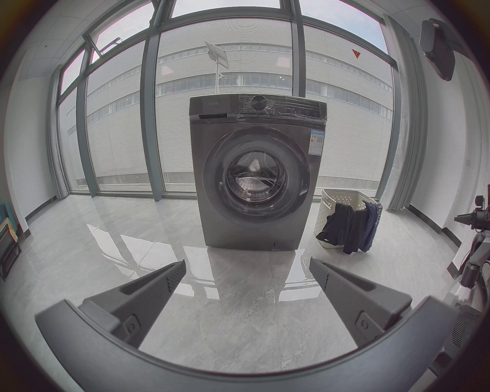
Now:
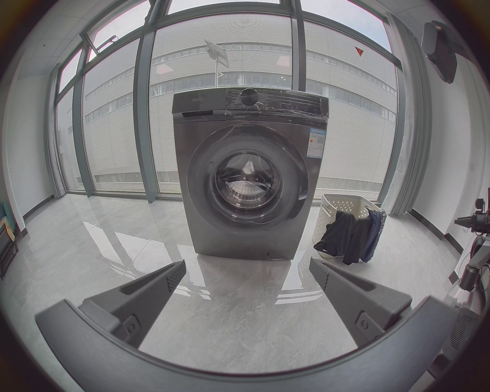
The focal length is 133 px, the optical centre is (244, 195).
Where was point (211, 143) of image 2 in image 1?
[224, 143]
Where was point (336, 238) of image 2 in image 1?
[336, 228]
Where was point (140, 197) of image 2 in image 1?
[146, 196]
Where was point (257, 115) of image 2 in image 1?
[265, 118]
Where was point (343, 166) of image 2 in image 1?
[342, 163]
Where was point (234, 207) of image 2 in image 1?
[244, 201]
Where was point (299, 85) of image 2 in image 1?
[299, 86]
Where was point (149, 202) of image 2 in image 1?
[156, 200]
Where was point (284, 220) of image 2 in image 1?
[289, 212]
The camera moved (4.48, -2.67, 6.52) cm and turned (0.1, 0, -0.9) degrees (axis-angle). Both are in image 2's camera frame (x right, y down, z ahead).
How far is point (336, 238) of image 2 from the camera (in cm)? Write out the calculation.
Same point in image 1: (336, 228)
Lens distortion: too large to triangulate
Depth: about 58.2 cm
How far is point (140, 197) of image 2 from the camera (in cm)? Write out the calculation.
Same point in image 1: (146, 196)
Lens distortion: too large to triangulate
Depth: about 139.0 cm
